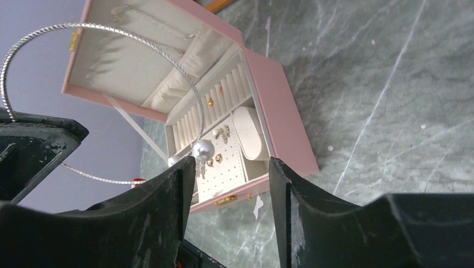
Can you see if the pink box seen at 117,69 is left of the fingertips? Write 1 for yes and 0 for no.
1

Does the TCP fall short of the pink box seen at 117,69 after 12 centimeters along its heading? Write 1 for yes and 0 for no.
1

